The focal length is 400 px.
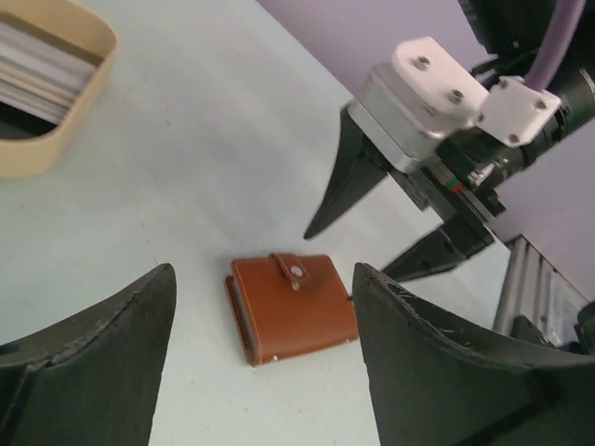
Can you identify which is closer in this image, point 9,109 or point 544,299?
point 9,109

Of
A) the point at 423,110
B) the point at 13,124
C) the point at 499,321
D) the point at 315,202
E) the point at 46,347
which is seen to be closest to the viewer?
the point at 46,347

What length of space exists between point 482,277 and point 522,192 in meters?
0.207

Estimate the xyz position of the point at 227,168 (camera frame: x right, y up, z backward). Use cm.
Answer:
(-7.0, 5.3, -38.9)

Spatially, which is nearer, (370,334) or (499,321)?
(370,334)

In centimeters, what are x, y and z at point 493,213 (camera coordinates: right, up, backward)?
(9.6, 0.5, -20.4)

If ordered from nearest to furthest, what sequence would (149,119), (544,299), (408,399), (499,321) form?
(408,399)
(149,119)
(499,321)
(544,299)

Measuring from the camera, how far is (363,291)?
0.132 metres

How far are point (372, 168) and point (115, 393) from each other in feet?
0.706

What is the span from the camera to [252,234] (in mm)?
356

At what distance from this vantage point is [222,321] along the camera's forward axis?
0.290 meters

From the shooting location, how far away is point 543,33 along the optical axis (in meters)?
0.209

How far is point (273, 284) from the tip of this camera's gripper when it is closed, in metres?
0.163

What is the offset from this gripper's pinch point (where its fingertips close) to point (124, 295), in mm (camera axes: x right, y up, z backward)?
(-35, -2, 42)

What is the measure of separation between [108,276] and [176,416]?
0.331ft

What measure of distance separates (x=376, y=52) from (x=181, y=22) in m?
0.326

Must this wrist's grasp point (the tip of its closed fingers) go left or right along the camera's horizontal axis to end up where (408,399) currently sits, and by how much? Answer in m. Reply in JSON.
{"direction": "right", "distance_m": 0.038}

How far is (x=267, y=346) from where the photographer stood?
0.278 meters

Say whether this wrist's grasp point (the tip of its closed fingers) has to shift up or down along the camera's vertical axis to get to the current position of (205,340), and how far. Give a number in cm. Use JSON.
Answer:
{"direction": "down", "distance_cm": 6.4}

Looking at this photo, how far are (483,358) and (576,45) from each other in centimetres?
22.3

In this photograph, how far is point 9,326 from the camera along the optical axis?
0.211m

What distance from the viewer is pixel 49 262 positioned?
0.243 m

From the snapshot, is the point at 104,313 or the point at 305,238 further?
the point at 305,238

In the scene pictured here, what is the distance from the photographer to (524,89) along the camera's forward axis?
0.513 ft

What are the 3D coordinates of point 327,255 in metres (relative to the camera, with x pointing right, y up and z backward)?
(0.026, -0.029, -0.363)

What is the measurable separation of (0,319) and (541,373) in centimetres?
25.7

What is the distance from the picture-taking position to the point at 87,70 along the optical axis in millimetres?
307
